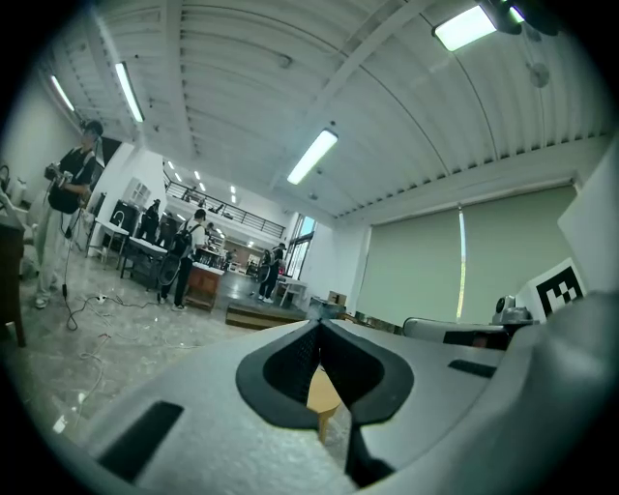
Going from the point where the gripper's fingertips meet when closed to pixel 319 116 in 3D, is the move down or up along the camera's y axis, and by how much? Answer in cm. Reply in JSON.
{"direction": "up", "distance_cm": 158.6}

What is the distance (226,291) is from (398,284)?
3470 mm

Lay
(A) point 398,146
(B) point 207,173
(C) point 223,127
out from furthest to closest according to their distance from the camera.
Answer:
(B) point 207,173 > (C) point 223,127 > (A) point 398,146

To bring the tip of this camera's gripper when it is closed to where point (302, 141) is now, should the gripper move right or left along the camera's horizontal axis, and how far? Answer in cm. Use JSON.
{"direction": "left", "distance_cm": 20.1}

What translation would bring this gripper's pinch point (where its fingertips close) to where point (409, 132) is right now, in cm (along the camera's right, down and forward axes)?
(104.3, -135.2, 112.0)

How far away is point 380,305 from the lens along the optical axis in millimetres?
2281

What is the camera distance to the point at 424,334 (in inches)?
4.23

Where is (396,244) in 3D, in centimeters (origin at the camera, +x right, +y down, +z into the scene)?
(140.8, -6.9, 240.4)

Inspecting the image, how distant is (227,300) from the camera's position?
8.622ft

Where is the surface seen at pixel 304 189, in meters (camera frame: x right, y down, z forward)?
(-0.250, -1.227, 2.967)

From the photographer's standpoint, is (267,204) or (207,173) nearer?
(207,173)

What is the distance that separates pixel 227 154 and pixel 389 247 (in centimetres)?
347.7

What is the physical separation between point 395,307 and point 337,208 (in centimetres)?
241.2

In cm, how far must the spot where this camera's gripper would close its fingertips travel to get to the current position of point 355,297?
282.5

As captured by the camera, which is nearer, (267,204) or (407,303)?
(407,303)

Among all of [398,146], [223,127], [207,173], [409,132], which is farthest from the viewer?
[207,173]

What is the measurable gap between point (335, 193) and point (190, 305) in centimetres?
344.9

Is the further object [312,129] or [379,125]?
[312,129]

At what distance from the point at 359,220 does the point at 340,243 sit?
2.239 feet

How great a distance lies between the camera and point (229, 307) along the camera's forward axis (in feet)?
7.852

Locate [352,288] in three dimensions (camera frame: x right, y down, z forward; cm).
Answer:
(69.0, 77.0, 268.1)

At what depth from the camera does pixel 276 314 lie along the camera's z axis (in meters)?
2.849

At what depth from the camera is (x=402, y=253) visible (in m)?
2.233

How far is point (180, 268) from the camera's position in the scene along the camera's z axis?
5.606ft

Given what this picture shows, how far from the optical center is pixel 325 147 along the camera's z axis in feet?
4.806

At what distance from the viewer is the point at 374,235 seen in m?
2.897

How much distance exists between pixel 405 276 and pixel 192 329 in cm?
314.7
